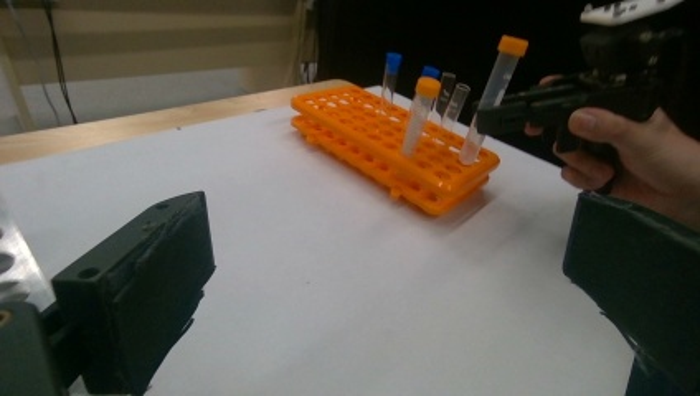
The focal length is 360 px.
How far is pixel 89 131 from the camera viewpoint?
44.2cm

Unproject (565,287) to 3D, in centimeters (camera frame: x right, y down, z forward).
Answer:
(19.7, 8.2, 32.5)

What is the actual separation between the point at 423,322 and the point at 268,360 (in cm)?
11.6

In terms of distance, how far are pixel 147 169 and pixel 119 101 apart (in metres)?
1.889

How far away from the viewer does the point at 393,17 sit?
1.335 meters

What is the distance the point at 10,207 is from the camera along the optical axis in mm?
295

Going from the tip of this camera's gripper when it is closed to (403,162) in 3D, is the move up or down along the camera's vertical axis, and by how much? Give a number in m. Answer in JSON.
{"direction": "up", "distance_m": 0.038}

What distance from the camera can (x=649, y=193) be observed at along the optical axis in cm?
30.4

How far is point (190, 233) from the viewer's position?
3.13 inches

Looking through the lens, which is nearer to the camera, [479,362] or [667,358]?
[667,358]

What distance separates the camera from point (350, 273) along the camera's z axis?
0.299 m

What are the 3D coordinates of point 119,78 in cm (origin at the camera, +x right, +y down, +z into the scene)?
(-90.2, -47.0, 139.3)

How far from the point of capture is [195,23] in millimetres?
1475

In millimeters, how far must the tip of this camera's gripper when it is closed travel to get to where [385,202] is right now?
278

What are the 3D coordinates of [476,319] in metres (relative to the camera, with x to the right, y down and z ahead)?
(0.100, 0.095, 0.281)

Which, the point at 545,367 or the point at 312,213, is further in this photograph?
the point at 312,213

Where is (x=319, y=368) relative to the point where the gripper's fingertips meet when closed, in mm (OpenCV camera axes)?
(-29, 107, 117)

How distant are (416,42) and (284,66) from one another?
848mm

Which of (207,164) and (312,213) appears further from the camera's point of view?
(207,164)

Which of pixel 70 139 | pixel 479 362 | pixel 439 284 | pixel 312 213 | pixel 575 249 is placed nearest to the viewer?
pixel 575 249

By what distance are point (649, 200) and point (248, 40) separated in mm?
1717

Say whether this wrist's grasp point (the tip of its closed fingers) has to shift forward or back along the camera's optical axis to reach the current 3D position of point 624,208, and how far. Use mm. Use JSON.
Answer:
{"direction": "back", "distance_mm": 36}

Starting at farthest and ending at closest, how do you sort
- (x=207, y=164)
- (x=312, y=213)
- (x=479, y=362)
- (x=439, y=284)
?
1. (x=207, y=164)
2. (x=312, y=213)
3. (x=439, y=284)
4. (x=479, y=362)

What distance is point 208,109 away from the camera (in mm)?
543

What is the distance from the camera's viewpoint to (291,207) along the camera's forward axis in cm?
35.5

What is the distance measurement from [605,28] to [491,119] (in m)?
0.106

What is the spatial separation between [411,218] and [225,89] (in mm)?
2164
